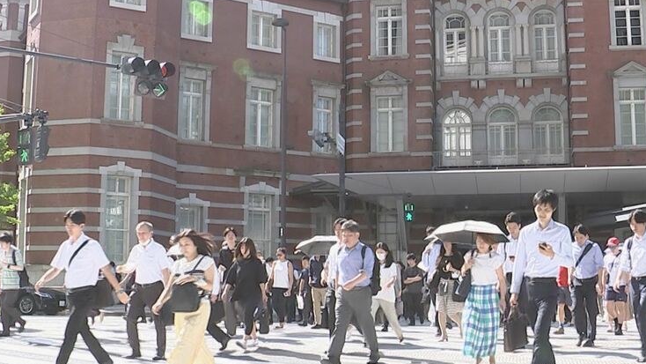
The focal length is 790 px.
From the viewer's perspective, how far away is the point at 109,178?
25.4 meters

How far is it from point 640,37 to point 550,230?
2467 centimetres

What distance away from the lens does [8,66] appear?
3237 cm

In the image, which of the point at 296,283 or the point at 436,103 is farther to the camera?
the point at 436,103

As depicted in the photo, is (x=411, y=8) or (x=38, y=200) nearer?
(x=38, y=200)

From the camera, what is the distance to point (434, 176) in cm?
2494

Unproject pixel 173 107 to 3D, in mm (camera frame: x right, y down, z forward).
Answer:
(-5257, -2635, 27858)

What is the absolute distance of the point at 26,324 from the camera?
57.2 ft

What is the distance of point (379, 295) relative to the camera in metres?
13.6

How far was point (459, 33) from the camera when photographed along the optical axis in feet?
103

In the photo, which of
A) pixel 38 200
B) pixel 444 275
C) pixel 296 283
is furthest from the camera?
pixel 38 200

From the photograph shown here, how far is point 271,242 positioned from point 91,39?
9742 millimetres

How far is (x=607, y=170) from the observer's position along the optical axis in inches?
966

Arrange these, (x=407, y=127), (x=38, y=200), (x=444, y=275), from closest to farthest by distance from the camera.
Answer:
(x=444, y=275)
(x=38, y=200)
(x=407, y=127)

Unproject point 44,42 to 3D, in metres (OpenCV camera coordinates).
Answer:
(-9.08, -4.53, 25.88)

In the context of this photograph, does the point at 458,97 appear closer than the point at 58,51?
No

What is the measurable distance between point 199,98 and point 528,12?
13217 mm

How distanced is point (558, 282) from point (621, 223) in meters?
18.4

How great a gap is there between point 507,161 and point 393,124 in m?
4.55

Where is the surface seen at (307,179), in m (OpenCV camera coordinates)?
(-0.58, -0.10, 29.71)

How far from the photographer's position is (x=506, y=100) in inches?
1204

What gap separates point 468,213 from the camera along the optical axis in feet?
99.0

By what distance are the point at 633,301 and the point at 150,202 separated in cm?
1746
